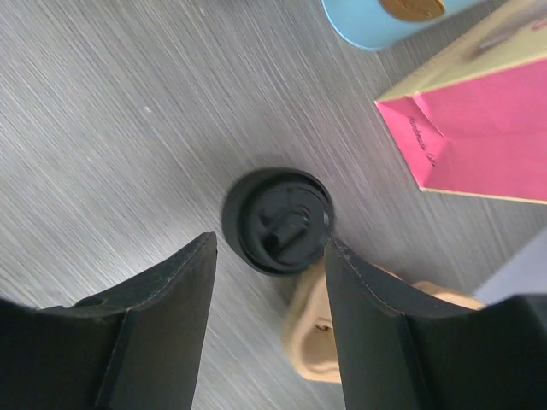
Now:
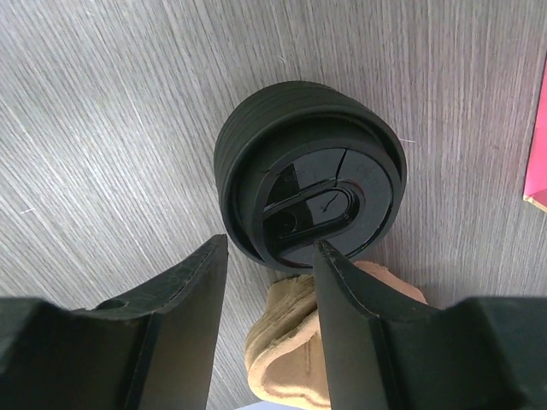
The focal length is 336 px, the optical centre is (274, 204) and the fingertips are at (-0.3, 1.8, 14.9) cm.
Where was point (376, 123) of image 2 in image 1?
[302, 174]
